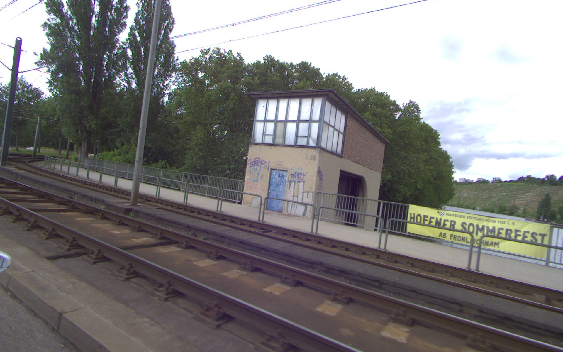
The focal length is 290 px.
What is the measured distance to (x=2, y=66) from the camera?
1556 centimetres

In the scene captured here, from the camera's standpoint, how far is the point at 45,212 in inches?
245

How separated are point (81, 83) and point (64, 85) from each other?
172cm

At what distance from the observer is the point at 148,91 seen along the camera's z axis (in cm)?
788

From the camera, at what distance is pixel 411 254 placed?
315 inches

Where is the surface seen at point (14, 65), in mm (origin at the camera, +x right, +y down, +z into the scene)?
(-14815, -6290, 15979)

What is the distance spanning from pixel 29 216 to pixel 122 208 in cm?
202

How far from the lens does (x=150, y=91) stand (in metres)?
7.97

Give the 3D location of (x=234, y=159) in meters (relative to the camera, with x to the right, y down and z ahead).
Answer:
(-7.48, -3.57, 44.46)

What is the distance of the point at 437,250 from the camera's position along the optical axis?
9163 millimetres

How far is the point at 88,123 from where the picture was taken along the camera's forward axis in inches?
1460

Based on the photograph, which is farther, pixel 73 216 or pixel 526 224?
pixel 526 224

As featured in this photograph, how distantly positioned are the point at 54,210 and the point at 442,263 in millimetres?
9326

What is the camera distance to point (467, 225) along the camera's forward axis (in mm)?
9626

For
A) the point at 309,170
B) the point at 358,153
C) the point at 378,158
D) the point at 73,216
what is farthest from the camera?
the point at 378,158

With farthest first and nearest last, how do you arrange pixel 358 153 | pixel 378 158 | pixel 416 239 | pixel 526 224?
1. pixel 378 158
2. pixel 358 153
3. pixel 416 239
4. pixel 526 224

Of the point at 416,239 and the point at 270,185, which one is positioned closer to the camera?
the point at 416,239

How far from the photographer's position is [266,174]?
1412 centimetres

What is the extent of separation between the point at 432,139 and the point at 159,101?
5708cm

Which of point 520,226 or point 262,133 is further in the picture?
point 262,133

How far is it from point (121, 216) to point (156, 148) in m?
31.6

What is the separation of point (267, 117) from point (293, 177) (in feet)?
10.8

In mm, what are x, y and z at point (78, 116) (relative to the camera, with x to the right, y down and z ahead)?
(-25911, -8172, 36637)
